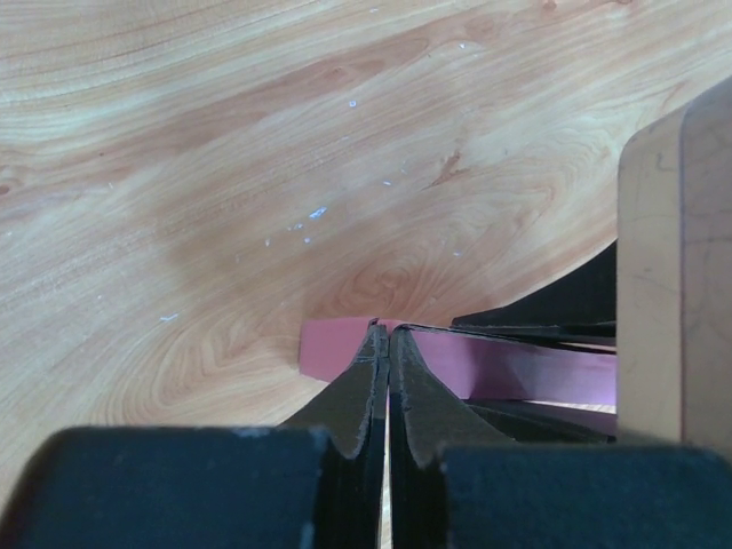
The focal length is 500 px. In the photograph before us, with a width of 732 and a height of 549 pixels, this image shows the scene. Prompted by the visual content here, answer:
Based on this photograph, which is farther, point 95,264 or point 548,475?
point 95,264

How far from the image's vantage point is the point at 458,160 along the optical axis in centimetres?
25.6

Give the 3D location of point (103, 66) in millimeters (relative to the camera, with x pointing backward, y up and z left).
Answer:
(-194, 80, 101)

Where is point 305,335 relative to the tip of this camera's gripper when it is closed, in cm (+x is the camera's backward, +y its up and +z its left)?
(-8.1, -0.9, 3.4)

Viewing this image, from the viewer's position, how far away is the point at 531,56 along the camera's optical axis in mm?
266

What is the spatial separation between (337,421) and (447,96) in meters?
0.210

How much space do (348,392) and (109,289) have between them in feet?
0.485

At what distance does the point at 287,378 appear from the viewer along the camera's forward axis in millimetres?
233

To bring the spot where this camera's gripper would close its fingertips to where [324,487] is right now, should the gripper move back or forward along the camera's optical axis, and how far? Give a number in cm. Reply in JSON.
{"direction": "back", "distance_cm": 11.5}

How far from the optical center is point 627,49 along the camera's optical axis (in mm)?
292

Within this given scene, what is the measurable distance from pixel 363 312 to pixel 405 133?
0.091m

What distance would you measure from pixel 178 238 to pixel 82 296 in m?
0.043

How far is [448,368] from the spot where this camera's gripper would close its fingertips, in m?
0.033

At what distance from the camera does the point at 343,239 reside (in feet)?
0.778

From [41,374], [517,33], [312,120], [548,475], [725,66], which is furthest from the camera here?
[725,66]

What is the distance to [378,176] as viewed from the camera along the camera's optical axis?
240 mm

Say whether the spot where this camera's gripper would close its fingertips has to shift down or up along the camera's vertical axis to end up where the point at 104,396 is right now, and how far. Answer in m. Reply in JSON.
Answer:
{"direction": "down", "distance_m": 0.031}

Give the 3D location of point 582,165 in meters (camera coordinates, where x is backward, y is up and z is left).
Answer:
(-0.287, 0.065, -0.129)

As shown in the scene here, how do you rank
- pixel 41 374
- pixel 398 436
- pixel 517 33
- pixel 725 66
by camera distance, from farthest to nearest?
1. pixel 725 66
2. pixel 517 33
3. pixel 41 374
4. pixel 398 436

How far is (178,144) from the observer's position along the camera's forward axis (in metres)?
0.207

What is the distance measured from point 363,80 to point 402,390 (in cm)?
17.9

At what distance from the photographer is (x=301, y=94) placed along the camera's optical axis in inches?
8.78

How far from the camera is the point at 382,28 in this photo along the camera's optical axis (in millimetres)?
234

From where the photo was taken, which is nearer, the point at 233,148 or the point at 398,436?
the point at 398,436

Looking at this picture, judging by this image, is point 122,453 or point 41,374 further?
point 41,374

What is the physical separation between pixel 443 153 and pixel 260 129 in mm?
92

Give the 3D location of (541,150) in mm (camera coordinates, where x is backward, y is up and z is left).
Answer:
(-275, 70, -100)
